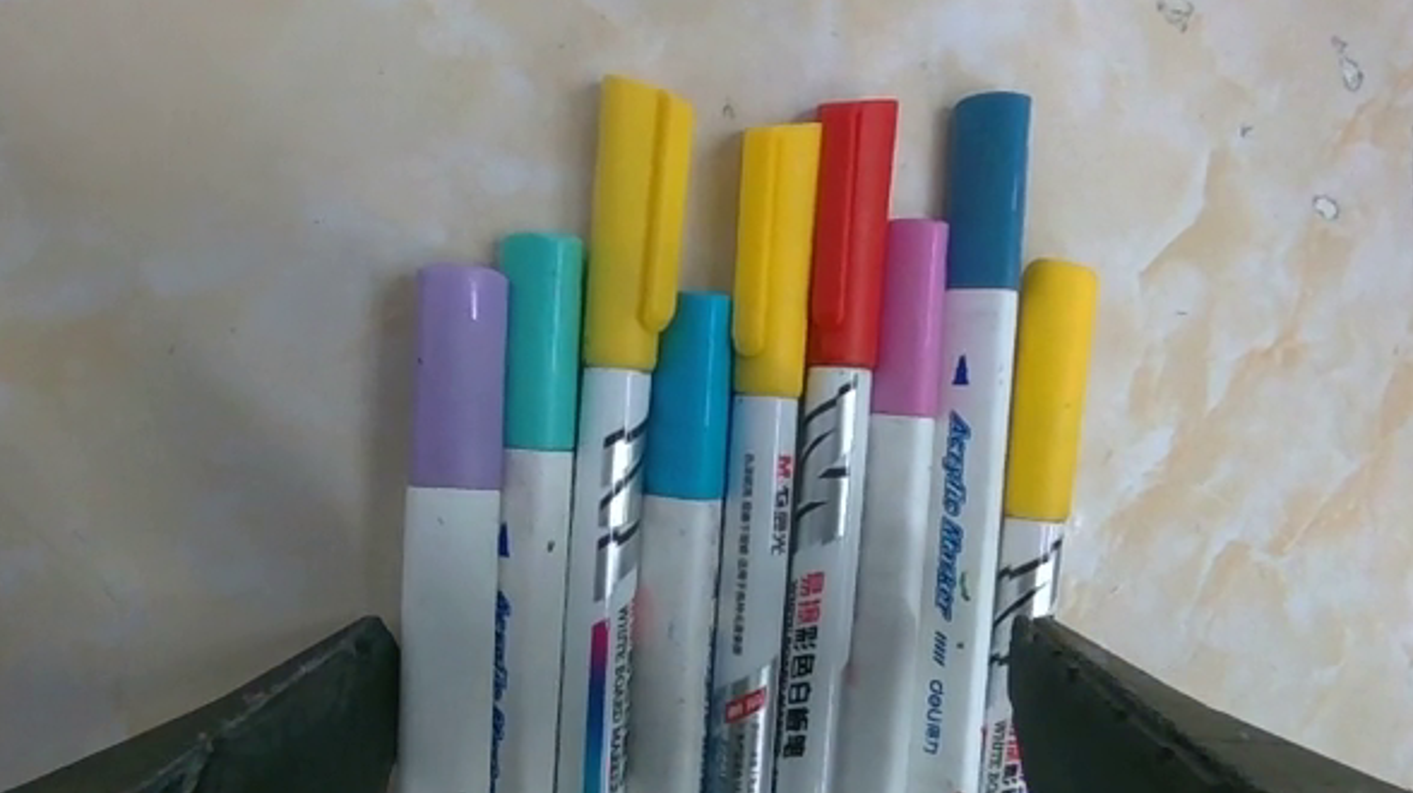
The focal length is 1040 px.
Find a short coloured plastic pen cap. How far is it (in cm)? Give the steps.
Pixel: (777, 251)
Edge pixels: (765, 396), (782, 125)
Size in pixels = √((782 - 765)² + (396 - 125)²) = 272 px
Real size ≈ 3.9 cm
Distance = focal length · real size / size in pixels = 1040 · 3.9 / 272 = 14.9 cm
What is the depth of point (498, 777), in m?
0.151
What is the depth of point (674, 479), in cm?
15.3
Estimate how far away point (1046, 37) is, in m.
0.171
